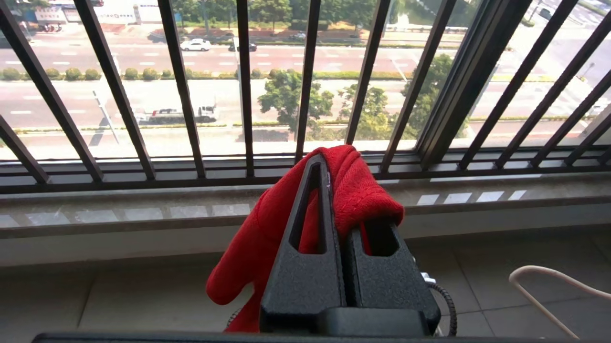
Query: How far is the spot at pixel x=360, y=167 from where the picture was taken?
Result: Around 11.9 cm
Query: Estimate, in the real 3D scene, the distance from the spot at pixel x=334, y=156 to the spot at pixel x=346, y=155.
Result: Around 0.5 cm
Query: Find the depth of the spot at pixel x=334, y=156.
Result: Around 13.0 cm
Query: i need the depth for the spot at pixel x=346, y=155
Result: Around 12.9 cm
